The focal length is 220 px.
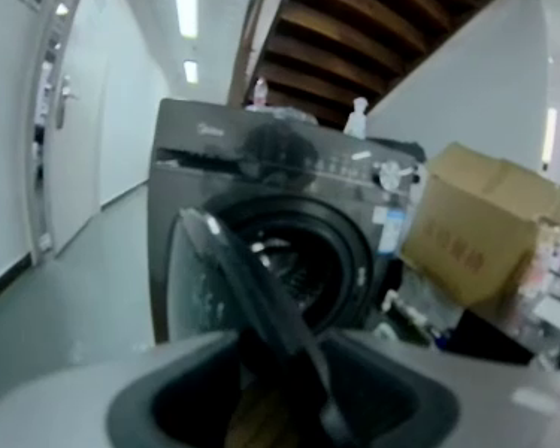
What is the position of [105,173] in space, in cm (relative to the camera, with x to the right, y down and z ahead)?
(-179.2, -51.3, 194.3)

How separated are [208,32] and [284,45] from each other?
79.73 inches

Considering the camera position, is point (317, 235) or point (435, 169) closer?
point (317, 235)

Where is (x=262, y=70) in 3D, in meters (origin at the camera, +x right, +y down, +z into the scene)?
(-0.149, -1.271, 1.648)

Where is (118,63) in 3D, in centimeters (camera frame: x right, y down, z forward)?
(-158.9, -158.1, 164.7)

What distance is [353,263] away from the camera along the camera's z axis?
0.536m

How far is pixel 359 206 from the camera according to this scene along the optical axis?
0.476 m

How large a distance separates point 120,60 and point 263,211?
8.343 feet

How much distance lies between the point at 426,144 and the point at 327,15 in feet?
4.065

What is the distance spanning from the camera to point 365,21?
1224mm

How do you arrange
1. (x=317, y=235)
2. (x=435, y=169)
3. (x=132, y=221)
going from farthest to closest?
1. (x=132, y=221)
2. (x=435, y=169)
3. (x=317, y=235)

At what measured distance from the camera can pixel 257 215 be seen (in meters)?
0.431

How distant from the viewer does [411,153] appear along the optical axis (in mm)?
1327

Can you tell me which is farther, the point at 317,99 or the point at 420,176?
the point at 317,99

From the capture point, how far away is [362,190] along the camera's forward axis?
46.7 cm

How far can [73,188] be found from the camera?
52.35 inches

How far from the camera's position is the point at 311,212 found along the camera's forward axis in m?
0.455

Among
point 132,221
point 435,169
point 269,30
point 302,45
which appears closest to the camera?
point 435,169

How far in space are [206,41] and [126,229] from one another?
9.833 feet

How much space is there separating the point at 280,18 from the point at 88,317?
6.760 feet

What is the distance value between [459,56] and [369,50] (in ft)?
2.343

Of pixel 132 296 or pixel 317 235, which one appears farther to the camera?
pixel 132 296

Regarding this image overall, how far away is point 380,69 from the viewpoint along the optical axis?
5.450 ft
